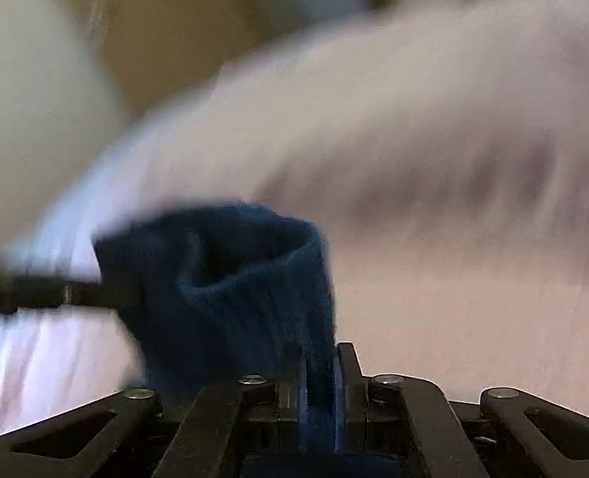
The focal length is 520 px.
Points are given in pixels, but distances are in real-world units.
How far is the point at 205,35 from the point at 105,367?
1894 mm

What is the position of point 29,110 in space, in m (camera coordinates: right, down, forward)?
(-0.936, -0.447, 1.620)

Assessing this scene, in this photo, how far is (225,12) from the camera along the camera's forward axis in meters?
2.08

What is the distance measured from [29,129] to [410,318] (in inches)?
67.83

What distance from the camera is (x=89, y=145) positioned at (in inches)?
70.24

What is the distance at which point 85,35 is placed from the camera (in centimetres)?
172.1

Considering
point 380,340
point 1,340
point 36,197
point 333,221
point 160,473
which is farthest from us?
point 36,197

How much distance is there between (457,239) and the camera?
32.6 centimetres

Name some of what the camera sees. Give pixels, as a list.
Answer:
- rumpled pink blanket (461,138)

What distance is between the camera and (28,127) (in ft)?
5.33

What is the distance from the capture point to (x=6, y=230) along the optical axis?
63.40 inches

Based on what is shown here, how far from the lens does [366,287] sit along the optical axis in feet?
1.10

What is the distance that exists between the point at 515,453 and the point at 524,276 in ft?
0.74

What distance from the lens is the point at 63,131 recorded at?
1.71m

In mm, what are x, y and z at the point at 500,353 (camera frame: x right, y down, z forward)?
(103, 58, 243)

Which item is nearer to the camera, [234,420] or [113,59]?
[234,420]

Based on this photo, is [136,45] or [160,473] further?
[136,45]

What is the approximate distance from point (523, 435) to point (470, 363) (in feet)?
0.61
